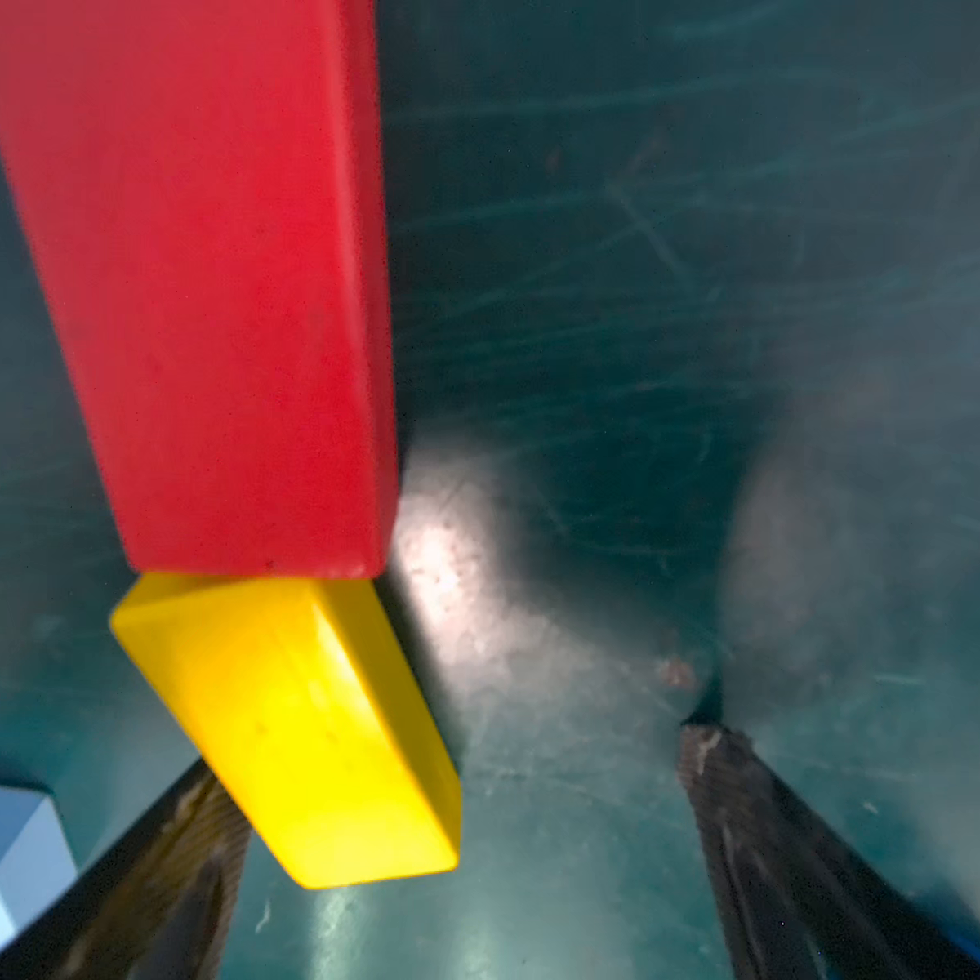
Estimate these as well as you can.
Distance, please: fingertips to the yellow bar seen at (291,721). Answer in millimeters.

approx. 40 millimeters

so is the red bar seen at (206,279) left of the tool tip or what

yes

